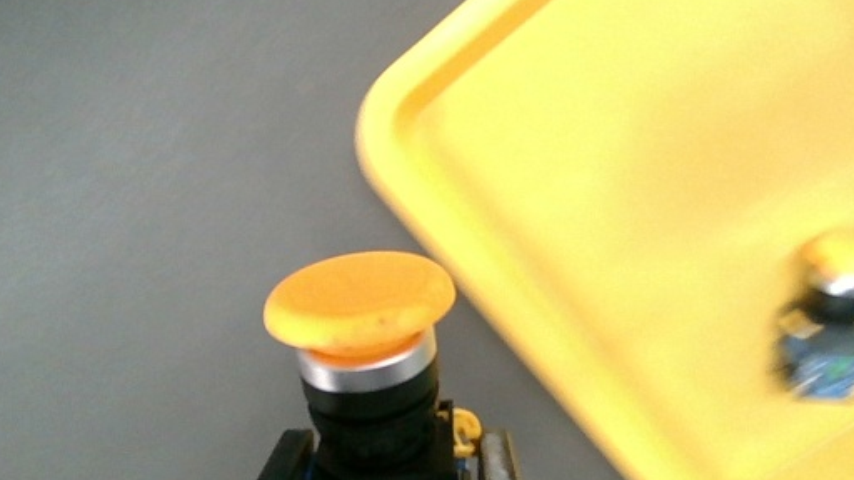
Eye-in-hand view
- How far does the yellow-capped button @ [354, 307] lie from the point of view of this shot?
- Around 13.2 centimeters
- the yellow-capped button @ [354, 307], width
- Around 4.0 centimeters
